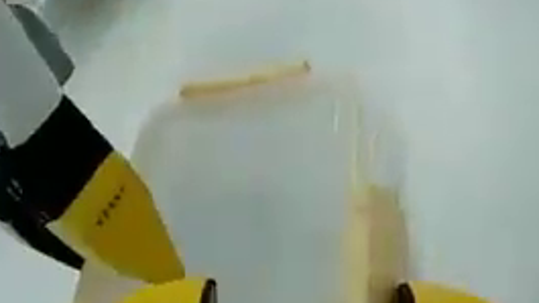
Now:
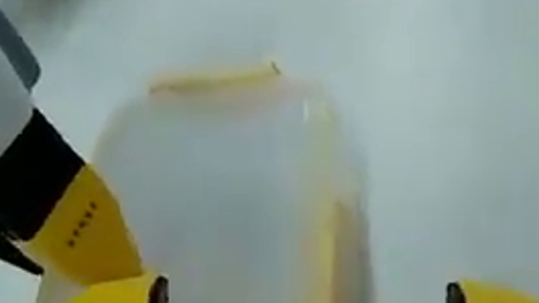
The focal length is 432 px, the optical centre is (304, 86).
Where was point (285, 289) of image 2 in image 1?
[324, 284]
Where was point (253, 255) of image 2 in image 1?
[291, 250]
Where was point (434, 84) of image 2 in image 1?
[467, 75]
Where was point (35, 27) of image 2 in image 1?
[69, 35]
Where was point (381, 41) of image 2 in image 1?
[413, 35]
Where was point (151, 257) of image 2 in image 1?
[190, 256]
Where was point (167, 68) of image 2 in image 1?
[203, 71]
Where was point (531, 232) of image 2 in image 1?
out of view
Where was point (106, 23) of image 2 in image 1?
[141, 30]
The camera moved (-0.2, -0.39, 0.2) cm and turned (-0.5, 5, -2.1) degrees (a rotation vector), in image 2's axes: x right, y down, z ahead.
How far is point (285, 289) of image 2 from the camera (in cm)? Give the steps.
Same point in image 1: (324, 284)
Lens distortion: too large to triangulate
Estimated depth ≈ 18.4 cm
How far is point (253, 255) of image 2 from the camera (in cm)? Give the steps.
Same point in image 1: (291, 250)
Lens distortion: too large to triangulate
Estimated depth ≈ 20.0 cm
